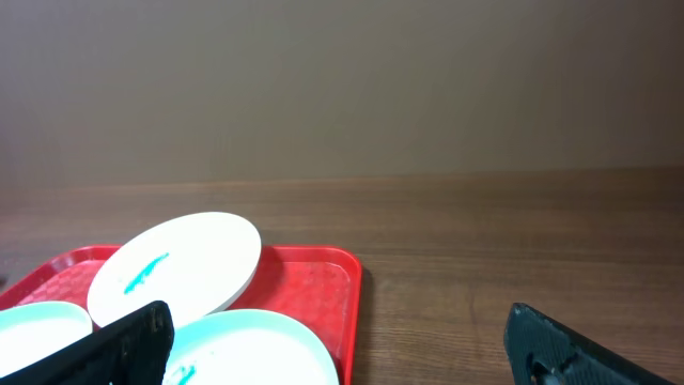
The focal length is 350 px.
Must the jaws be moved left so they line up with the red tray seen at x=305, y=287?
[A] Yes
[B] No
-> A
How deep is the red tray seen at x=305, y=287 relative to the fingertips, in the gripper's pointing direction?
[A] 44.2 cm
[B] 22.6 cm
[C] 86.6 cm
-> B
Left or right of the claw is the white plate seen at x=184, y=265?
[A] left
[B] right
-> A
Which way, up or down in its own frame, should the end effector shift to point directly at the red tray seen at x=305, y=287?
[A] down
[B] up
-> A
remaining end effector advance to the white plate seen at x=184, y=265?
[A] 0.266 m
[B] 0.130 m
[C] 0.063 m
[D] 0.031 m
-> A
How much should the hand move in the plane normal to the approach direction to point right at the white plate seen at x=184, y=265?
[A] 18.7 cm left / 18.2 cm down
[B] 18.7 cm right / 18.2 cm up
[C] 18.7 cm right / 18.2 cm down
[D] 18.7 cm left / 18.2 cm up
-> A
